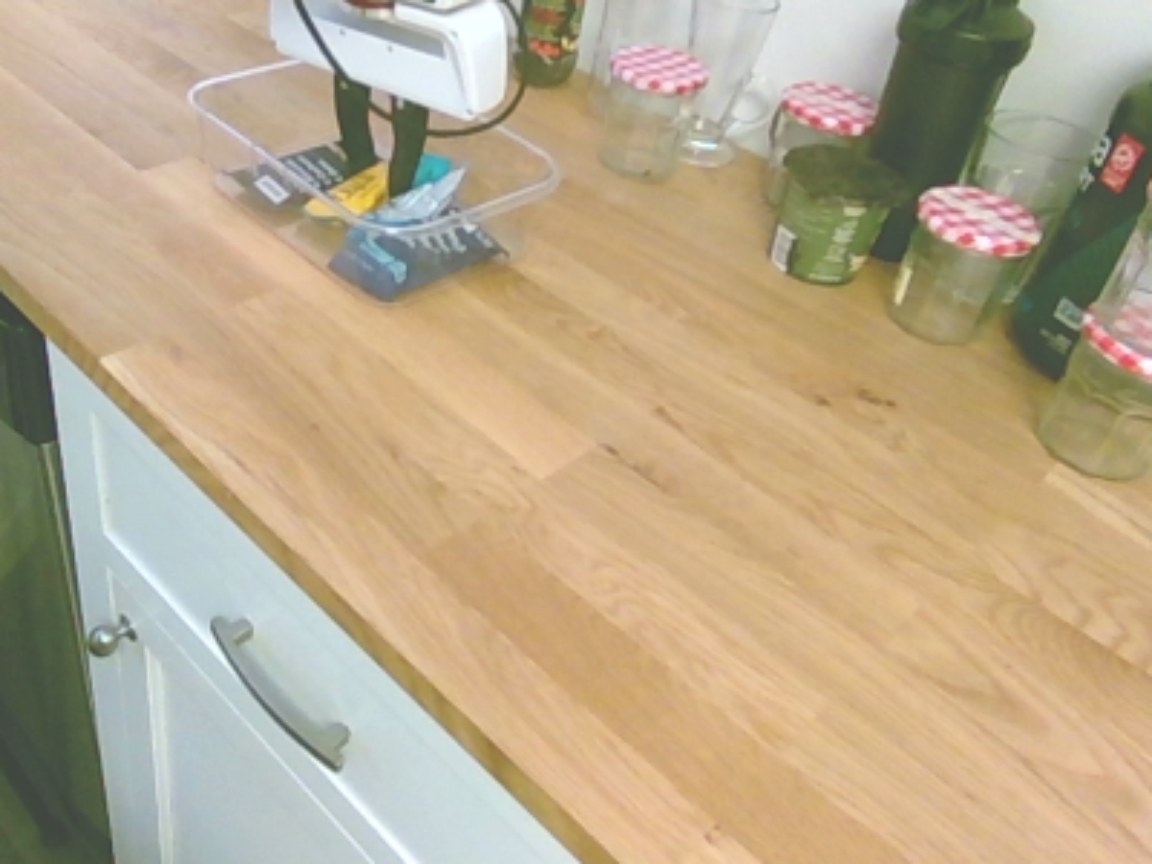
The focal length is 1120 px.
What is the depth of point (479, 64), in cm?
74.9
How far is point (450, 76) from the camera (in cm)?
76.4
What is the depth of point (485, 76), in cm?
75.8
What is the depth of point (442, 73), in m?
0.768
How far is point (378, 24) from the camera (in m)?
0.787
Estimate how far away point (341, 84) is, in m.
0.847
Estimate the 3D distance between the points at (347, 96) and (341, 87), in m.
0.008
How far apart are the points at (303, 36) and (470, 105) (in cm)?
15.8
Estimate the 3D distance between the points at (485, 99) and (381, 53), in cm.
8.7
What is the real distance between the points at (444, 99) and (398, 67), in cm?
4.3
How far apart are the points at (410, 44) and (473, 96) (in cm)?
6.1
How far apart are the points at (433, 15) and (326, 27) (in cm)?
11.3
